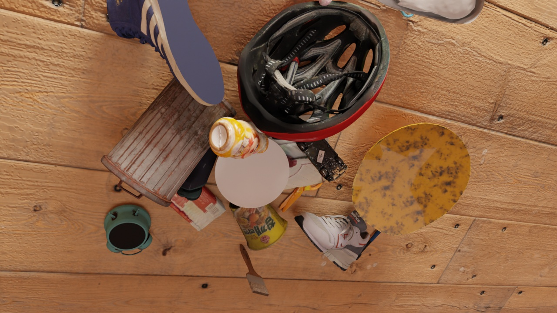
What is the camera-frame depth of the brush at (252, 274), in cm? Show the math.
Edges: (240, 243), (262, 295)
Real span across the view ≈ 12.1 cm
Span in the image = √((262 − 240)² + (295 − 243)²) = 56 px
Focal length ≈ 400 px
Distance = focal length × real span ÷ span in the image = 400 × 12.1 ÷ 56 = 86.4 cm
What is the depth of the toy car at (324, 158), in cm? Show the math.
Edges: (302, 142), (334, 181)
Real span across the view ≈ 9.2 cm
Span in the image = √((334 − 302)² + (181 − 142)²) = 50 px
Distance = focal length × real span ÷ span in the image = 400 × 9.2 ÷ 50 = 73.6 cm
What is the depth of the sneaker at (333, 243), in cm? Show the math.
Edges: (301, 213), (350, 265)
Real span across the view ≈ 16.8 cm
Span in the image = √((350 − 301)² + (265 − 213)²) = 71 px
Distance = focal length × real span ÷ span in the image = 400 × 16.8 ÷ 71 = 94.6 cm
